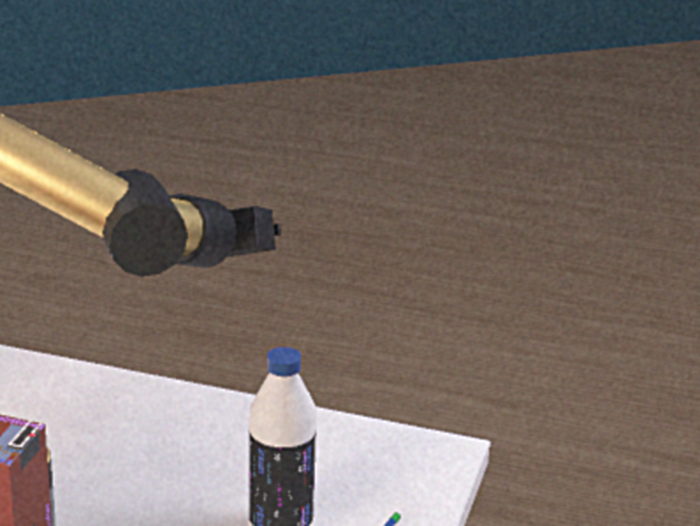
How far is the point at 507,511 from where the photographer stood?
2.747 meters

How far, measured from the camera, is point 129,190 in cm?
128.5

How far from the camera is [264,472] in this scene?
135.4cm

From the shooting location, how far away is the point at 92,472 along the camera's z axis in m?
1.483

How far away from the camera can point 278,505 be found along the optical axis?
136.6 cm

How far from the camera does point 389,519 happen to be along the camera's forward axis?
1422 mm
